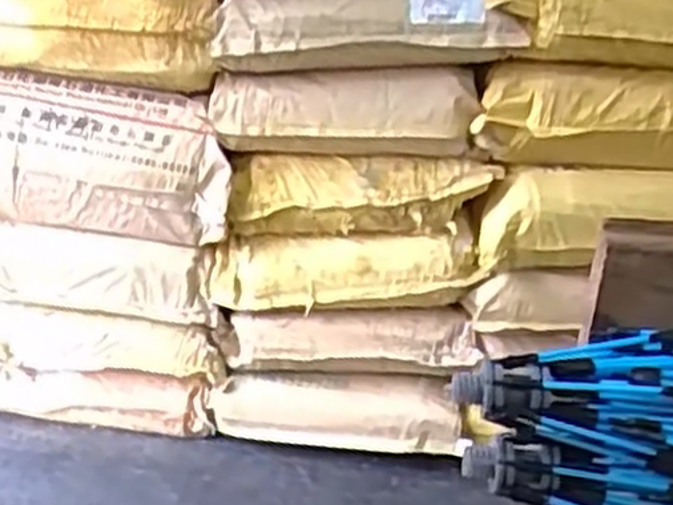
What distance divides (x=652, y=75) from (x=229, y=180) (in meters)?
0.629

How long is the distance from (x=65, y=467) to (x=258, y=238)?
483 mm

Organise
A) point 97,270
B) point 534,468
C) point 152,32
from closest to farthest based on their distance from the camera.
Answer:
point 534,468, point 152,32, point 97,270

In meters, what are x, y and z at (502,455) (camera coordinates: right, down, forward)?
(0.067, 0.083, 0.390)

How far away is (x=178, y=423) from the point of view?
1547 millimetres

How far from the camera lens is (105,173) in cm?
139.4

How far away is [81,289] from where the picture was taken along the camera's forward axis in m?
1.439

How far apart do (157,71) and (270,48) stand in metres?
0.167

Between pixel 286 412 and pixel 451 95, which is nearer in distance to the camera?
pixel 451 95

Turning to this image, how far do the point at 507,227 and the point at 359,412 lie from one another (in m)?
0.381

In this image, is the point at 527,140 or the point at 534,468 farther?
the point at 527,140

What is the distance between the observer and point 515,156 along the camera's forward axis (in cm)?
139.3

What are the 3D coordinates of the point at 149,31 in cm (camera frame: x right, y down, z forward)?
(-26.0, -30.8, 128.9)

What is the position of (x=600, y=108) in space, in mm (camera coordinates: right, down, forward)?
(367, -201, 1338)

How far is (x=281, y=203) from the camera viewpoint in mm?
1425

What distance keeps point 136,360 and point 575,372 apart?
1.204 m

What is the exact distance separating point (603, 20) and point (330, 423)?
73.1cm

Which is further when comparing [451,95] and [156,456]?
[156,456]

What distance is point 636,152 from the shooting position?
1360 millimetres

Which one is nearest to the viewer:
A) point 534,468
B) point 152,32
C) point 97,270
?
point 534,468

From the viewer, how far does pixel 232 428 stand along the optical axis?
154.4 cm

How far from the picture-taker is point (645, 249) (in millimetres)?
428

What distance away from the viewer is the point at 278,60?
4.364ft
